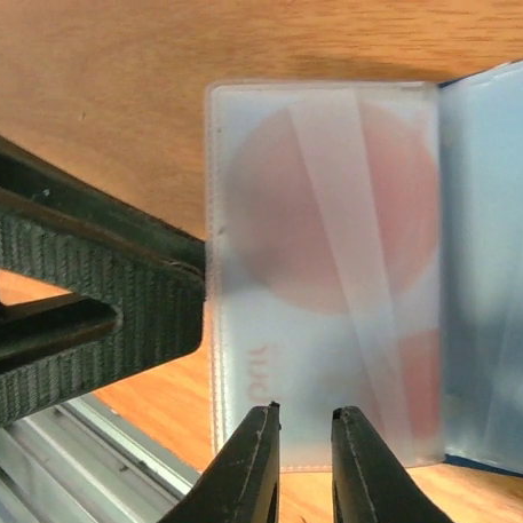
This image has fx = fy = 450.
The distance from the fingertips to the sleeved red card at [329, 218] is 0.049 m.
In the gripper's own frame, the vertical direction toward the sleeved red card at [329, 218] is up.
